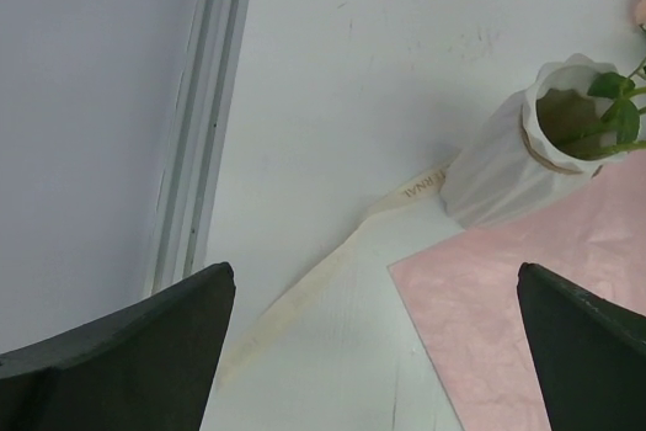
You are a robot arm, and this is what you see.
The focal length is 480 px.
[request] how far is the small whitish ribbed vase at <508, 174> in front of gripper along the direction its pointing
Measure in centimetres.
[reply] 14.6 cm
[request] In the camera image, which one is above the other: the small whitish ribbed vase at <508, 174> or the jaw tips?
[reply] The small whitish ribbed vase at <508, 174>
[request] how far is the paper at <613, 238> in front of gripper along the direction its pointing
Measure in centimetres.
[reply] 22.4 cm
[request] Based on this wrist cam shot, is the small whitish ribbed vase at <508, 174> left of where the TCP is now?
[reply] No
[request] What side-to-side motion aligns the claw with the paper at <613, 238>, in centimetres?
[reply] Right: 24.9 cm
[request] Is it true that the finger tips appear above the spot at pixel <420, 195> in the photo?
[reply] No
